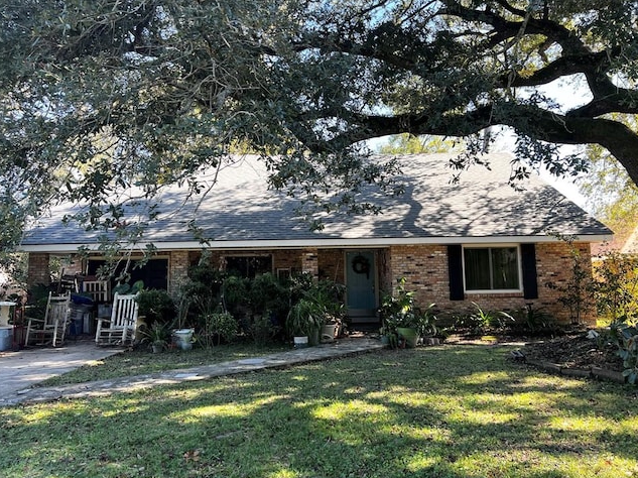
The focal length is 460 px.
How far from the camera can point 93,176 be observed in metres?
4.92

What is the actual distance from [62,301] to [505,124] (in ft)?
34.0

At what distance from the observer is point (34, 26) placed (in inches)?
188

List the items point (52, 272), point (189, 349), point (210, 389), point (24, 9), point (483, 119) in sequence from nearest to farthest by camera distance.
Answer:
point (24, 9) → point (210, 389) → point (483, 119) → point (189, 349) → point (52, 272)

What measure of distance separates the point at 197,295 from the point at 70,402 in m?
5.02

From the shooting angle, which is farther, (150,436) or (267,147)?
(267,147)

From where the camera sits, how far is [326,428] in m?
4.66

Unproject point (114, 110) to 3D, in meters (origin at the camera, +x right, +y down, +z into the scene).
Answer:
(-2.23, -1.40, 5.04)

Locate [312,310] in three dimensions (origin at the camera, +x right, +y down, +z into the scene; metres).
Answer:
(-0.13, 1.55, 10.14)

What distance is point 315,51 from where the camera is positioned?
728 cm

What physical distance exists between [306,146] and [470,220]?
7.80 meters

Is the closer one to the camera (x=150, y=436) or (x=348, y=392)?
(x=150, y=436)

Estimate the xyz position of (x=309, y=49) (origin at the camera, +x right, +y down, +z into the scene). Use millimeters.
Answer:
(-142, -2953, 7247)

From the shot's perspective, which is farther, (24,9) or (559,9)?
(559,9)

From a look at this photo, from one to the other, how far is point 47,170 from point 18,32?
6.16 feet

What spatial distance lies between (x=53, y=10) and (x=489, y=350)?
8.89 metres

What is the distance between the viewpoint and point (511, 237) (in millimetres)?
11539

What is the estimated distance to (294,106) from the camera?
19.3ft

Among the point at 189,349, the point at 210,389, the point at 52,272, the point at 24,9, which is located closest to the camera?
the point at 24,9

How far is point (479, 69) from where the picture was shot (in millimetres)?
7933

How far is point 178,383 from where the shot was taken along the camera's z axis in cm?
680

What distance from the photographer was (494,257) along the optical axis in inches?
490

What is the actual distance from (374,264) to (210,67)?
31.1 ft
